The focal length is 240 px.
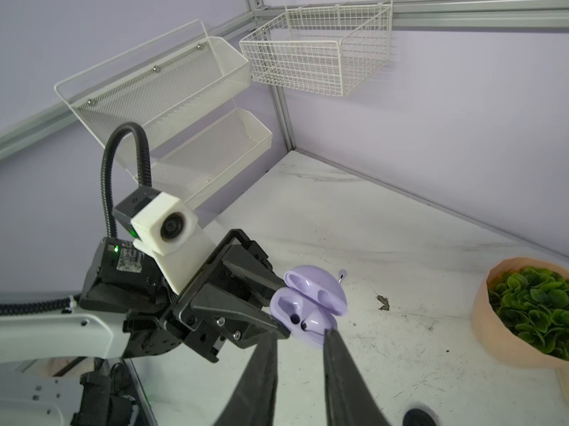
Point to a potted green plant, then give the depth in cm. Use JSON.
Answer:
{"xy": [544, 314], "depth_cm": 30.6}

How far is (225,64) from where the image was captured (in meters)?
0.586

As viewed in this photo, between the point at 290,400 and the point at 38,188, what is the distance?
0.617 metres

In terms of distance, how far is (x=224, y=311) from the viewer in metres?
0.183

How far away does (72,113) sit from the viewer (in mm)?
477

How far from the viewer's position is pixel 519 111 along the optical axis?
1.213ft

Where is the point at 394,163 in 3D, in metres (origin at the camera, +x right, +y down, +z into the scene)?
(0.298, -0.125, 0.628)

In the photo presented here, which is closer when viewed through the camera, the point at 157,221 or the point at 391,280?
the point at 157,221

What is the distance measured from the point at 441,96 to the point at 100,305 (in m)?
0.597

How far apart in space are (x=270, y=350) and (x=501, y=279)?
46.7 centimetres

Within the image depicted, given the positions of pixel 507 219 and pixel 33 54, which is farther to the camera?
pixel 507 219

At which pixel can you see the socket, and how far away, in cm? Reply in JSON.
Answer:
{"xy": [294, 318], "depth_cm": 16.4}

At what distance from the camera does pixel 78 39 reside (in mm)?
453

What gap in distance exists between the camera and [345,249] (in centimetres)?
58.3

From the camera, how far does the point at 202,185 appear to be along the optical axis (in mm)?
692

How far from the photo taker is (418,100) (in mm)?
480

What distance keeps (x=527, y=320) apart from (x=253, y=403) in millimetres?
438

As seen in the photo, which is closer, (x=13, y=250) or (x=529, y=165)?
(x=529, y=165)

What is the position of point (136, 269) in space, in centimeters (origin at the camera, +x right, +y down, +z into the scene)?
(-14.4, 5.1, 24.4)
